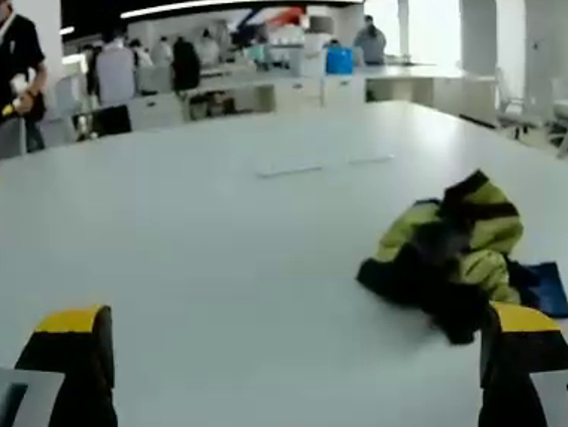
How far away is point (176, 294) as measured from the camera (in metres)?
0.346

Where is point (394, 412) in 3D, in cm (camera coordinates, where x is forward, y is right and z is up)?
(19.7, 8.1, -15.5)

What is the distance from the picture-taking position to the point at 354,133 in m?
0.851

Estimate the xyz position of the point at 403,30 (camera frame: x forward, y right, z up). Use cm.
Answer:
(492.6, 225.2, 338.3)

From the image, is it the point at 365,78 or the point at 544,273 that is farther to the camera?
the point at 365,78

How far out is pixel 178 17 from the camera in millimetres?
5132

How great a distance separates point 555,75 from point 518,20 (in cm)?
91.9

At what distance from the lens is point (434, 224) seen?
0.983ft

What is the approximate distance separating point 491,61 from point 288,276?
13.786 feet

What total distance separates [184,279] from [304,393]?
0.679ft

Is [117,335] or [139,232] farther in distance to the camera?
[139,232]

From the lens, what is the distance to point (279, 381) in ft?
0.783

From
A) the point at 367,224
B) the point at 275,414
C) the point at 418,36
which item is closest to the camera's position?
the point at 275,414

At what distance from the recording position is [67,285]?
359mm

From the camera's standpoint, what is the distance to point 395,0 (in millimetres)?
4726

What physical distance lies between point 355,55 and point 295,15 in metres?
3.719

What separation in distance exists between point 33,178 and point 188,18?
589.2 cm

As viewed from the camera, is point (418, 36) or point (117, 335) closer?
point (117, 335)

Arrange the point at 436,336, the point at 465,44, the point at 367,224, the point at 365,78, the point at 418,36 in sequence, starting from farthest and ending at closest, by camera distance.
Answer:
the point at 418,36 > the point at 465,44 > the point at 365,78 > the point at 367,224 > the point at 436,336

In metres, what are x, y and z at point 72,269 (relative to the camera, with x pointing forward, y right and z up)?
(0.391, -0.314, -0.092)

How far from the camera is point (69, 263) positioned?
0.402 meters

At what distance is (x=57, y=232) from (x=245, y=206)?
0.364m

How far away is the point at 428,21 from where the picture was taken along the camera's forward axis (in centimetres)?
428.5
